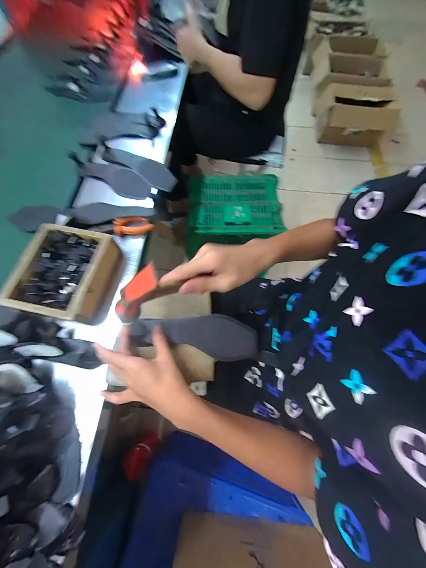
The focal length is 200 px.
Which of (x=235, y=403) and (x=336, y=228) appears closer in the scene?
(x=336, y=228)

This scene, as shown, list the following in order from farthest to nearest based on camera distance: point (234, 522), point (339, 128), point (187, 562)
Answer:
1. point (339, 128)
2. point (234, 522)
3. point (187, 562)

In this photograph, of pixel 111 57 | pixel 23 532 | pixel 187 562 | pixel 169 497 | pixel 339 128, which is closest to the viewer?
pixel 23 532

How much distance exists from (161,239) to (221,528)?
1.238 metres

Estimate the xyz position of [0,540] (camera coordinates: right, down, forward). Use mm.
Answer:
(-276, 333, 257)

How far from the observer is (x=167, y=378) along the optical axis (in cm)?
29.4

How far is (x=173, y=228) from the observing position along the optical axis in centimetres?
119.6

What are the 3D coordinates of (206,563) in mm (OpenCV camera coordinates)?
(-16, 710, 503)

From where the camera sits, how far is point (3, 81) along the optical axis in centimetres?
73.1

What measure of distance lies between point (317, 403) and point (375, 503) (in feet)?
0.297

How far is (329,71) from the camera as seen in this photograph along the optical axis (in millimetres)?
1799

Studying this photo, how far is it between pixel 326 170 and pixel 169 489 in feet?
7.446

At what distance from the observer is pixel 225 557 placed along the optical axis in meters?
0.526

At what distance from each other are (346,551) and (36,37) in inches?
77.53

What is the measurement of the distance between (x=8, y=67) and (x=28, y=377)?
1155 millimetres

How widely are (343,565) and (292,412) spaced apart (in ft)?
0.502

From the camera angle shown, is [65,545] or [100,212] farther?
[100,212]

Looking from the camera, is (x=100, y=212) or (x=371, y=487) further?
(x=100, y=212)

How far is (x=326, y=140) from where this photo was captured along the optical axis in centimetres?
168.5

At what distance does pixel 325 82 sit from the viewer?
1.788 m

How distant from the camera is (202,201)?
79.6 centimetres

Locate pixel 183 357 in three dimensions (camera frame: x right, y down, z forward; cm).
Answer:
(-5.2, 13.3, 35.5)

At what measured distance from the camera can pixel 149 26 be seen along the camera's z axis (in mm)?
766
